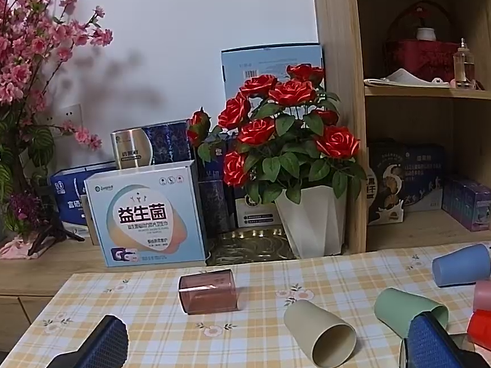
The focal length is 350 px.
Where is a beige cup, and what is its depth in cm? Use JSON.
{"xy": [329, 344], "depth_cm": 46.8}
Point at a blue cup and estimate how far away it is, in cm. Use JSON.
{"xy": [468, 265], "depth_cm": 55.5}
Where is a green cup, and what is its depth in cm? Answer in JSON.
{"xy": [396, 308], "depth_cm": 47.3}
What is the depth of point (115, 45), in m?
0.913
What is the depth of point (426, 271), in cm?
64.2
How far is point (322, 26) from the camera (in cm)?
81.6
